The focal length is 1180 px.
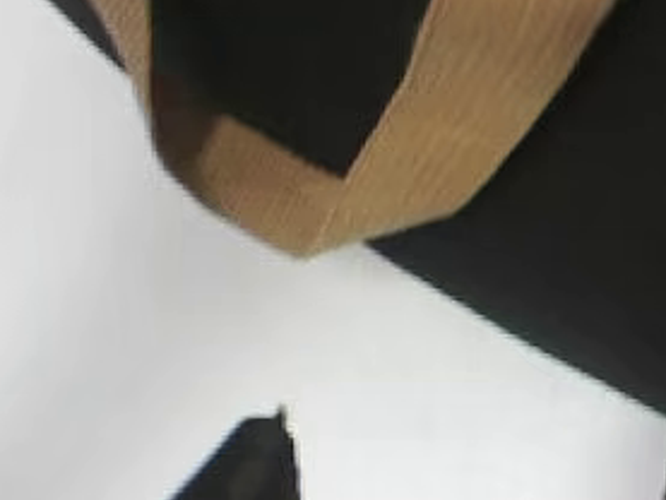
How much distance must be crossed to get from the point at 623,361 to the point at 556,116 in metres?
0.090

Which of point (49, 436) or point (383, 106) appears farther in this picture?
point (49, 436)

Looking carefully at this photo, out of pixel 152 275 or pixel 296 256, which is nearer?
pixel 296 256

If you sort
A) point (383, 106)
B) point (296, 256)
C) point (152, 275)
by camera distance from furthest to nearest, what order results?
point (152, 275), point (296, 256), point (383, 106)

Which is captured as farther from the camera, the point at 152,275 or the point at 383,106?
the point at 152,275

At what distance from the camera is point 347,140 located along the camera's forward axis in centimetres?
27.7

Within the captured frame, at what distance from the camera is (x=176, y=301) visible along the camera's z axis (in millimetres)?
364

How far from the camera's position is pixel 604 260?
0.243 m

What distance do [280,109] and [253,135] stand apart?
0.054ft

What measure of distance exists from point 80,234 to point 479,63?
20.2 centimetres

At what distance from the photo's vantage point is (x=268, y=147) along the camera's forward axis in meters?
0.304

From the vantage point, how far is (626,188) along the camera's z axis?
215 millimetres

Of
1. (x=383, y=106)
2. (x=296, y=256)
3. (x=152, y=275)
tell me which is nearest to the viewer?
(x=383, y=106)

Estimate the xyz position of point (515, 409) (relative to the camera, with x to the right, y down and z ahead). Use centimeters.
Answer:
(5.0, 4.5, 32.4)

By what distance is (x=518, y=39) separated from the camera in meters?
0.195

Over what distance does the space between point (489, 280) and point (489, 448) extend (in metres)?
0.060

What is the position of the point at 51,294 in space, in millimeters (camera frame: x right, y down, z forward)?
(-85, 14, 378)

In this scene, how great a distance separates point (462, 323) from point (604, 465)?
5.7 centimetres

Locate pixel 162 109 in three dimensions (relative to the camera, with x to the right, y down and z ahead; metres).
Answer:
(-0.041, -0.034, 0.297)

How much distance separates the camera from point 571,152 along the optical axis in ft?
0.717

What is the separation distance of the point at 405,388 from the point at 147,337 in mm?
82

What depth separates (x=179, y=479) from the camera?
1.158ft

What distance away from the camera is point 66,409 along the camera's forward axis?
1.211ft
